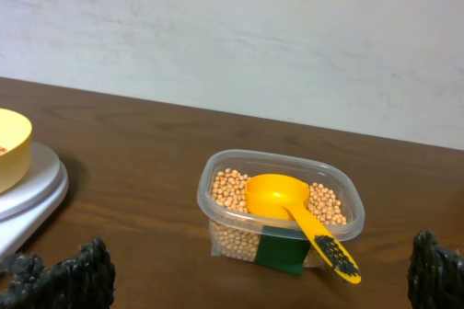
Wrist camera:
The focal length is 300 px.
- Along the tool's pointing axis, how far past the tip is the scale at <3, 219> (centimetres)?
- Something like 15.0 centimetres.
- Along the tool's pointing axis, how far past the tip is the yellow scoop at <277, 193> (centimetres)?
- Something like 19.4 centimetres.
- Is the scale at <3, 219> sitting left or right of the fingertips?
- Easy: left.
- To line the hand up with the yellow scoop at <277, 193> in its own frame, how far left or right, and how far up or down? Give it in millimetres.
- You'd move 22 millimetres to the right and 84 millimetres down.
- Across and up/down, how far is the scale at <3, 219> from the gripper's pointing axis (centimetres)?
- In the end effector's frame, pointing the fingers straight at the scale at <3, 219> calls for a shift of 23.0 centimetres to the left and 8.7 centimetres down.
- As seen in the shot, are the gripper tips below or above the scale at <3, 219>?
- In the shot, the gripper tips are below the scale at <3, 219>.
